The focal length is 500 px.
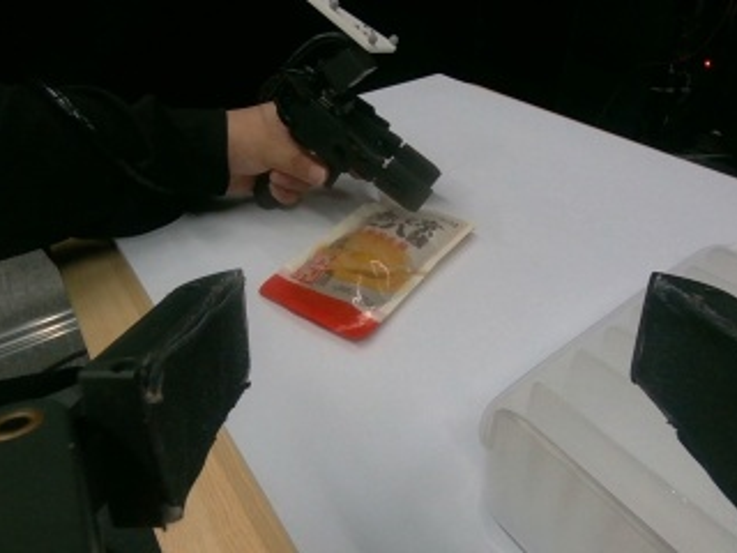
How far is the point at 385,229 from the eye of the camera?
379mm

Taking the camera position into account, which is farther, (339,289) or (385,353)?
(339,289)

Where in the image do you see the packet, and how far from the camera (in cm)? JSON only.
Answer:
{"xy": [369, 263], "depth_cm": 35.0}

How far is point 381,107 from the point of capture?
2.096 ft

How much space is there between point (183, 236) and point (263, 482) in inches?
9.57

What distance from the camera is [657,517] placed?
0.176 m

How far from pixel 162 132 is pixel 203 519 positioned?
0.275m

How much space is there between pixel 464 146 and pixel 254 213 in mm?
238

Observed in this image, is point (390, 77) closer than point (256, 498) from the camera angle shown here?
No

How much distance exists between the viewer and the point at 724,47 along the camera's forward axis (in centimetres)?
169.3

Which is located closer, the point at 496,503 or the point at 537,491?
the point at 537,491

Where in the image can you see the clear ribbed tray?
(595, 390)

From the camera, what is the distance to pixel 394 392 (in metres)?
0.284

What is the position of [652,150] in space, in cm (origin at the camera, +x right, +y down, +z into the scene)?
(29.9, -13.2, 51.1)

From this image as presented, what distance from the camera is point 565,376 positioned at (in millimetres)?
226

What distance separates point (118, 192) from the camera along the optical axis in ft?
1.256

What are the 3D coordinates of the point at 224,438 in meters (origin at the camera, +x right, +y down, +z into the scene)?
(-0.077, 0.087, 0.272)

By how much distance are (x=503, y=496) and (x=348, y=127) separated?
0.272m

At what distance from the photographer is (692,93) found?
173.2cm
